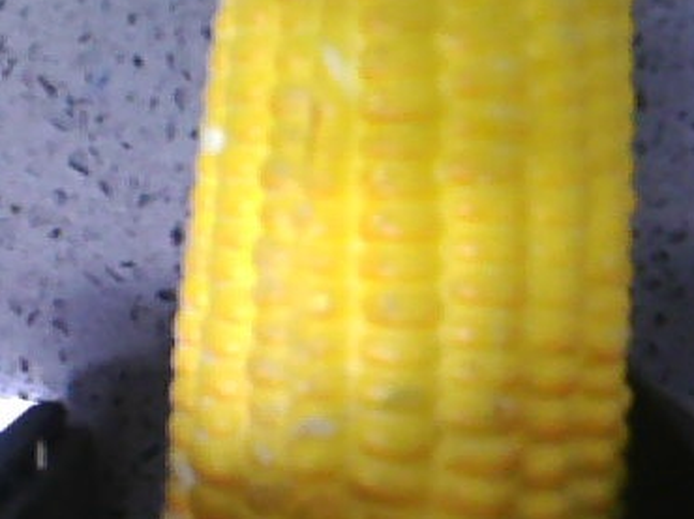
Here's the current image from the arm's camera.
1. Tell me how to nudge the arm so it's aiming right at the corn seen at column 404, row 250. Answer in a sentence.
In its own frame, the gripper should go toward the corn seen at column 404, row 250 by 0.5 cm right and 3.8 cm up.
